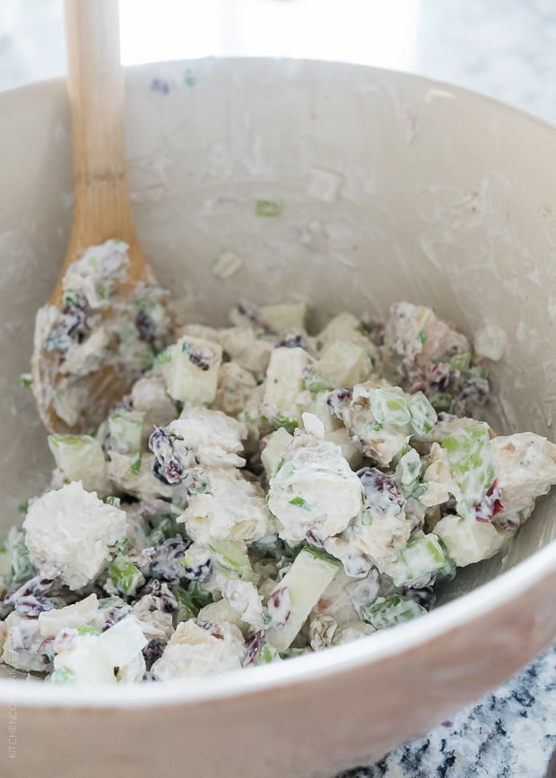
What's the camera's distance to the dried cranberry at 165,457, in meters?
0.319m
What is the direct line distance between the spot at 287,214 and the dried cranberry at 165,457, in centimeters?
9.7cm
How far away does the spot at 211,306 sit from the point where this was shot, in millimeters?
390mm
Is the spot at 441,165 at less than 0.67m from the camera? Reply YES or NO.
YES
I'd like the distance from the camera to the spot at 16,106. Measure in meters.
0.336m
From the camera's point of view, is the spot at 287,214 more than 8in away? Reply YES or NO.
YES
